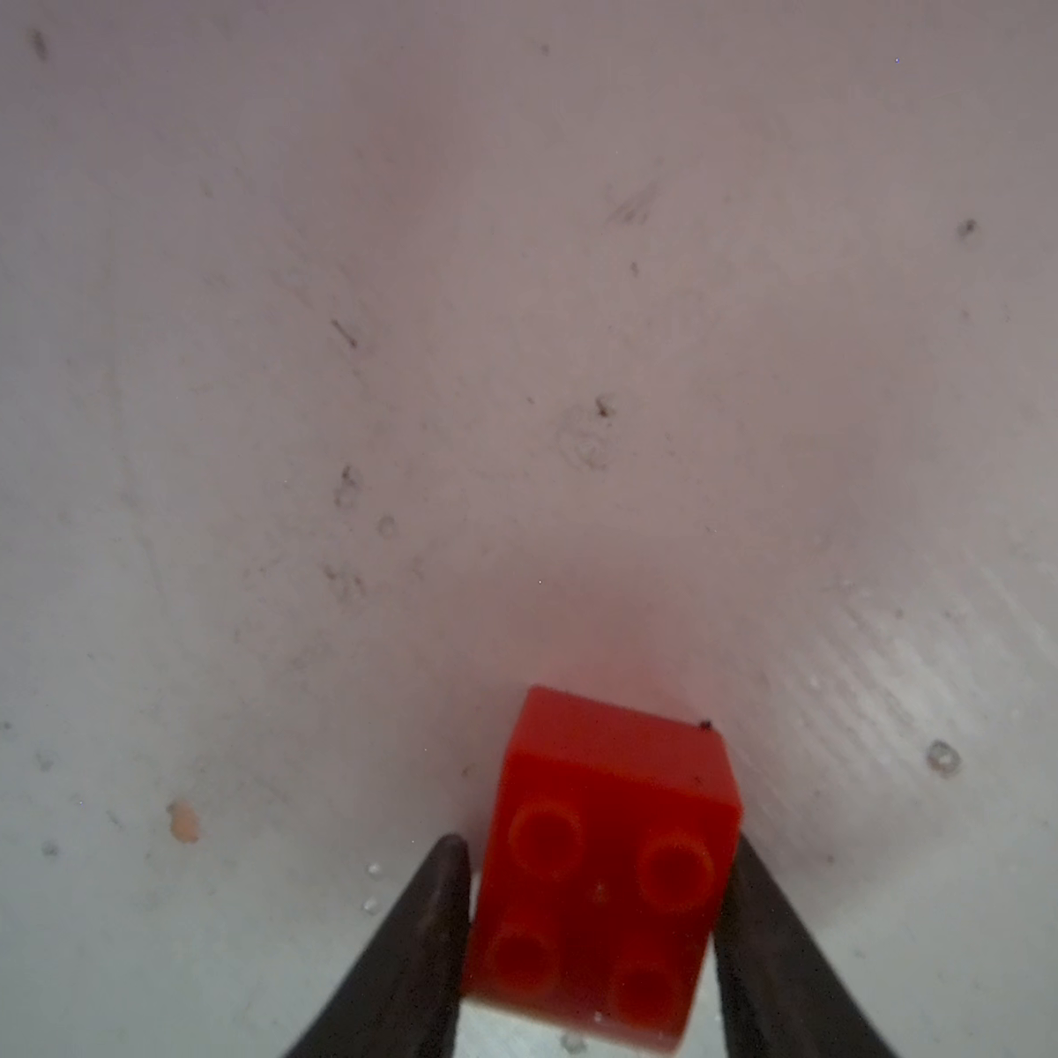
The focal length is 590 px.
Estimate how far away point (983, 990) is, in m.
0.099
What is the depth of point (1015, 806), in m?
0.094
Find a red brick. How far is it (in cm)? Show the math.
Location: (601, 880)
Endpoints: (488, 842), (722, 899)
Span in the image = √((722 - 488)² + (899 - 842)²) = 241 px
Real span ≈ 3.3 cm
Distance from the camera = focal length · real span / span in the image = 590 · 3.3 / 241 = 8.1 cm
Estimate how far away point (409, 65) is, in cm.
8.6
